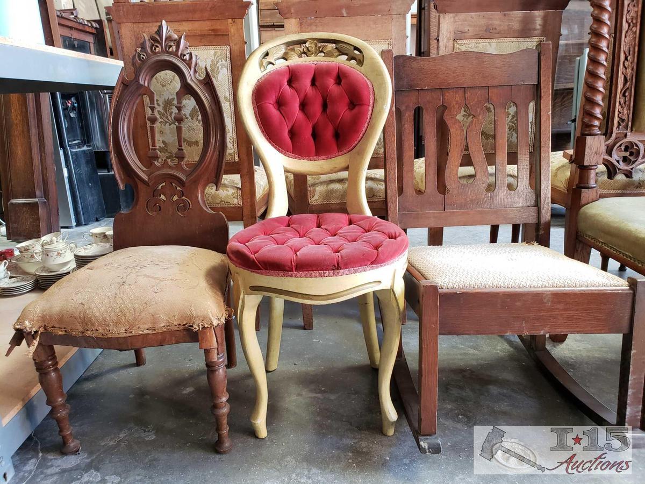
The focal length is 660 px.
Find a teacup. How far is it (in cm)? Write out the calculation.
Position in the image: (57, 255)
Edges: (40, 258), (75, 248)
Span in pixels = √((75 - 40)² + (258 - 248)²) = 36 px
Physical span ≈ 9.7 cm
Depth = focal length × physical span / span in pixels = 660 × 9.7 / 36 = 177.8 cm
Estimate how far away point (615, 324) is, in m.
1.199
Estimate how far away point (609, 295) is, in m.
1.189
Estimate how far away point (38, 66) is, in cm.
124.4
